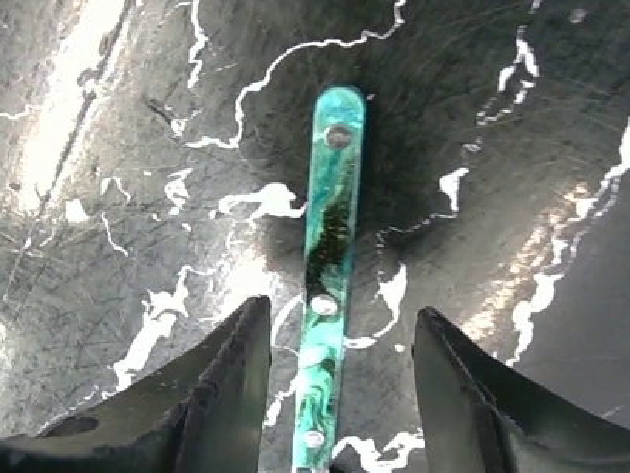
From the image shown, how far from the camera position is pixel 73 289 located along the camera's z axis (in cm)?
17.9

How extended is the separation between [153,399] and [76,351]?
11.2 centimetres

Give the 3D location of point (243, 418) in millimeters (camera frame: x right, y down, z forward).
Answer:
(-13, 34, 115)

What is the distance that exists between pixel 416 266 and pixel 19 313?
11.9cm

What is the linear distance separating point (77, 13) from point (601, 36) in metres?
0.126

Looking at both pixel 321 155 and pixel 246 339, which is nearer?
pixel 246 339

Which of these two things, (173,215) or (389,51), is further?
(173,215)

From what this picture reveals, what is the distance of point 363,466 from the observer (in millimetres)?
193

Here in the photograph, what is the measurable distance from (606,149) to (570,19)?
0.109ft

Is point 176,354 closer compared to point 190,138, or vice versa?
point 190,138

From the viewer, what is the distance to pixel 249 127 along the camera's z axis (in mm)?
155

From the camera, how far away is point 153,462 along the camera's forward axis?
64mm

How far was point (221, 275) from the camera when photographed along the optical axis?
0.172 meters

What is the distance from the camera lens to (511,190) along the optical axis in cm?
15.5

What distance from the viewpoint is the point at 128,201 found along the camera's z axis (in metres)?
0.166

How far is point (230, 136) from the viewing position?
0.157 meters

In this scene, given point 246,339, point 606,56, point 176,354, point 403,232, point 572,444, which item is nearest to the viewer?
point 572,444

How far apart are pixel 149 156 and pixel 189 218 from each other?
19 mm

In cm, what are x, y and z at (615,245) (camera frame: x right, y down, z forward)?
(8.0, 0.2, 15.7)

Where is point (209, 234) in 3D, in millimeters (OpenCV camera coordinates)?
(-29, -1, 168)

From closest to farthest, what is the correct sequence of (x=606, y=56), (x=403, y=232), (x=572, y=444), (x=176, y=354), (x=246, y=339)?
(x=572, y=444) < (x=246, y=339) < (x=606, y=56) < (x=403, y=232) < (x=176, y=354)

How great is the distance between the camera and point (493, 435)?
0.074 m

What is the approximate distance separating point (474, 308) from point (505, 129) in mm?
51
